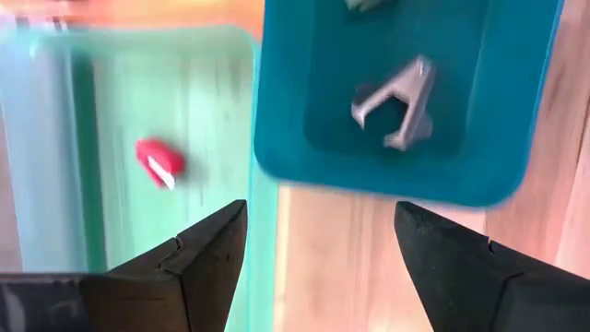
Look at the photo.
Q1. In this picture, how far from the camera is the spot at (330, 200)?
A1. 22.2 centimetres.

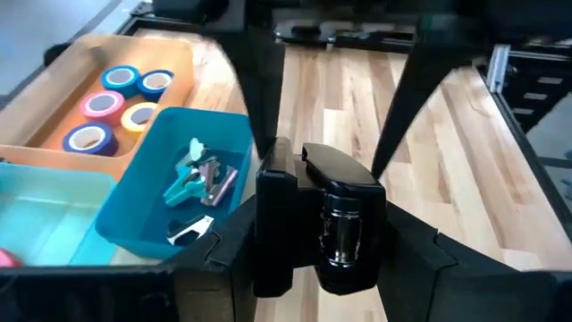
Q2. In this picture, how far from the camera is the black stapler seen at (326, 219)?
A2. 7.8 centimetres.

